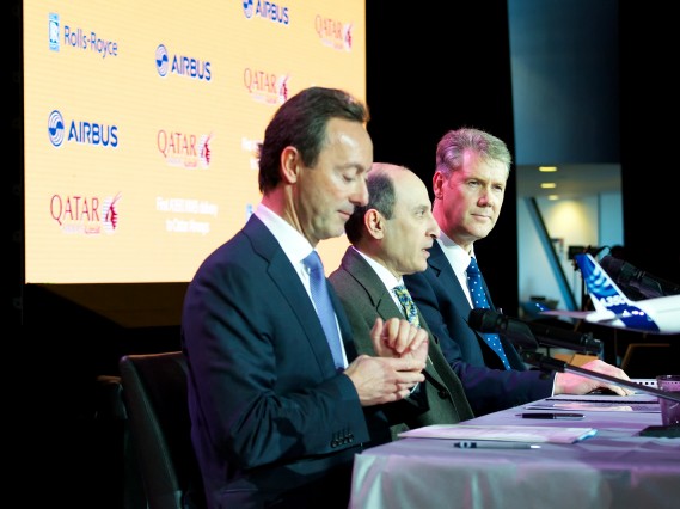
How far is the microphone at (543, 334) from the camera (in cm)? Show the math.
Edges: (468, 316), (600, 353)
Actual size across the line of sight ≈ 25.2 cm
Apparent size = √((600 - 468)² + (353 - 316)²) = 137 px
Focal length ≈ 1710 px
Distance from the camera = focal length × actual size / apparent size = 1710 × 25.2 / 137 = 314.5 cm
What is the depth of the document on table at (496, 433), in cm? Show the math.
Edges: (408, 430), (592, 436)
Actual size across the line of sight ≈ 34.7 cm
Apparent size = √((592 - 408)² + (436 - 430)²) = 184 px
Distance from the camera = focal length × actual size / apparent size = 1710 × 34.7 / 184 = 322.5 cm
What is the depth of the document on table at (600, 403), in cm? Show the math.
Edges: (523, 406), (660, 406)
Actual size across the line of sight ≈ 30.9 cm
Apparent size = 660 - 523 = 137 px
Distance from the camera = focal length × actual size / apparent size = 1710 × 30.9 / 137 = 385.7 cm
